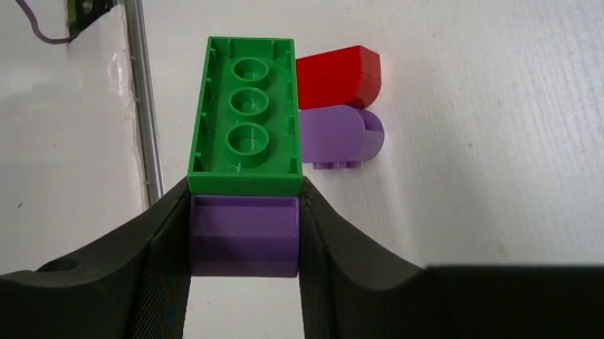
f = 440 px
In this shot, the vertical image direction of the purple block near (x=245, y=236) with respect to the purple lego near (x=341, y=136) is down.
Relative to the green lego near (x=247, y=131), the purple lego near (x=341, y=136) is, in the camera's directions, 6 centimetres right, 0 centimetres down and 16 centimetres forward.
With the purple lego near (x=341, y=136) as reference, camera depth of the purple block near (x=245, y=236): closer.
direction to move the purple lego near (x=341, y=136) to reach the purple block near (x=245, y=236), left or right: left
